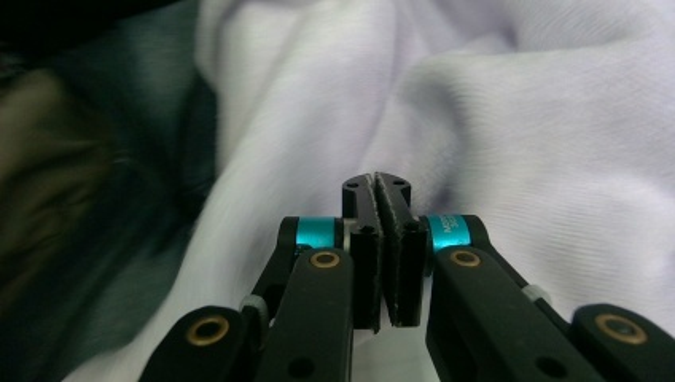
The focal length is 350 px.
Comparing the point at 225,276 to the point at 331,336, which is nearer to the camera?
the point at 331,336

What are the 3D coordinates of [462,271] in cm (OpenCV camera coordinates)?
(2.6, 1.6, 7.0)

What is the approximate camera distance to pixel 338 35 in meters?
0.17

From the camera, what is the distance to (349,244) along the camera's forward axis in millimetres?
89

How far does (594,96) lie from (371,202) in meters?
0.11

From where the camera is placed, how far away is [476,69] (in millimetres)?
161

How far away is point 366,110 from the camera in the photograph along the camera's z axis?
17.3 cm

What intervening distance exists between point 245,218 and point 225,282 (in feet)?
0.09

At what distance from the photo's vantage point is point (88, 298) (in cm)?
22.2

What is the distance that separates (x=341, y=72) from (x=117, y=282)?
0.657ft

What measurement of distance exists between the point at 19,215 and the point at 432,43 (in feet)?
0.88

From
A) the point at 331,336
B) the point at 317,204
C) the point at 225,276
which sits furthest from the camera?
the point at 317,204

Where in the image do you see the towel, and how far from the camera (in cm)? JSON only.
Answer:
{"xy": [511, 144], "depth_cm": 14.2}

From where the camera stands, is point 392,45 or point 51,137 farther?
point 51,137

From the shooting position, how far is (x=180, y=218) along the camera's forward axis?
274mm

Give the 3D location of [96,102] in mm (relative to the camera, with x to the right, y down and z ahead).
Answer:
(-192, -72, 274)

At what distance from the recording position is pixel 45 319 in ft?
0.70

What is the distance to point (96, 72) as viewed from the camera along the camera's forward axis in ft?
0.93
